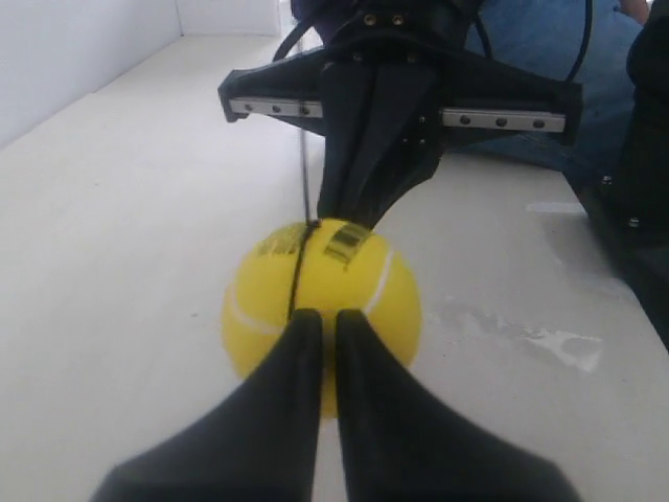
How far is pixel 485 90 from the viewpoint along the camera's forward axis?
201 mm

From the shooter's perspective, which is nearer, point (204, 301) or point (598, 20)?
point (204, 301)

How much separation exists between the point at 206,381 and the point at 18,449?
11.3 cm

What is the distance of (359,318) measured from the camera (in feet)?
0.341

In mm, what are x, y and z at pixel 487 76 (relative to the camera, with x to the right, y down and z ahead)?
(59, -58, 198)

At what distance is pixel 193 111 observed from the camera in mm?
772

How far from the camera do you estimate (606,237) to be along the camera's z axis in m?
0.440

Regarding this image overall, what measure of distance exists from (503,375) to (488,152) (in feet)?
1.055

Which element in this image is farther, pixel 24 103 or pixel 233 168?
pixel 24 103

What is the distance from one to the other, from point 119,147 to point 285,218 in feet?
0.959

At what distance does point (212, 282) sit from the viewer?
1.418ft

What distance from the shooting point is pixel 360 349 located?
0.090m

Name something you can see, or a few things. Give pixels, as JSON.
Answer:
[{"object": "ball", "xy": [371, 282]}]

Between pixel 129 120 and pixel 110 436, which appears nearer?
pixel 110 436

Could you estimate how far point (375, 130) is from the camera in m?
0.187

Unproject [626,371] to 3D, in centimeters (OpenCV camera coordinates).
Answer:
(19.2, 9.4, 34.0)

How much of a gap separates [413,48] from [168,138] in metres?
0.550

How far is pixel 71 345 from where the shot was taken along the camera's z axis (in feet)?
1.243
